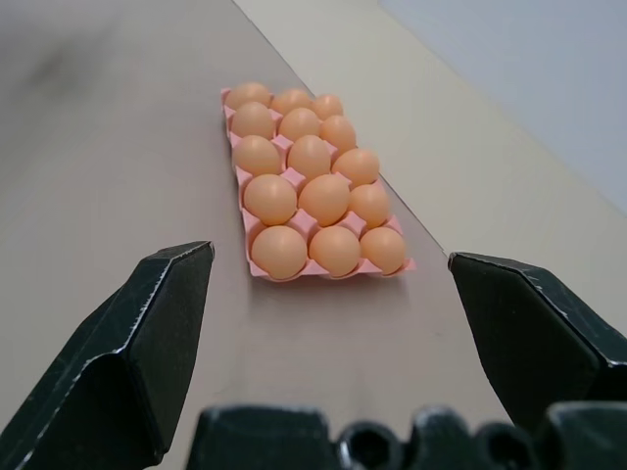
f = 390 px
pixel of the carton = x=255, y=269
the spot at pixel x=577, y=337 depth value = 2.4 inches
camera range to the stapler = no stapler in view
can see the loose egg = false
